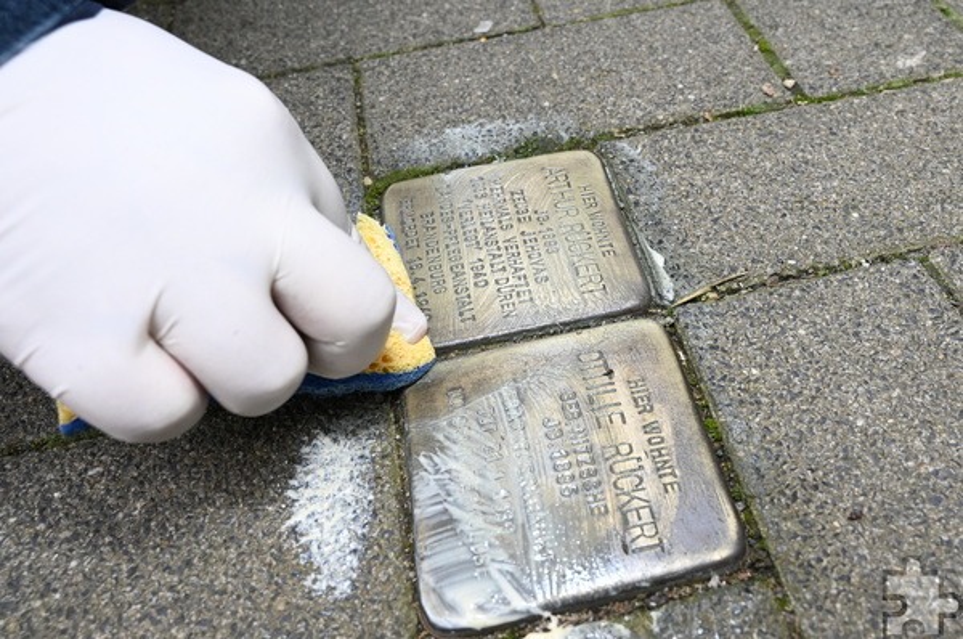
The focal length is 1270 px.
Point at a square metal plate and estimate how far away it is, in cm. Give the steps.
Location: (559, 477)
Edges: (414, 522), (703, 435)
Apparent span = sqrt((703 - 414)**2 + (522 - 435)**2) = 302 px
Real span ~ 9.4 cm
Distance from the camera = focal length * real span / apparent span = 1270 * 9.4 / 302 = 39.5 cm
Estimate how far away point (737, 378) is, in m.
0.42
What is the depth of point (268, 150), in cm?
36.9
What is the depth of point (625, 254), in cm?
46.2
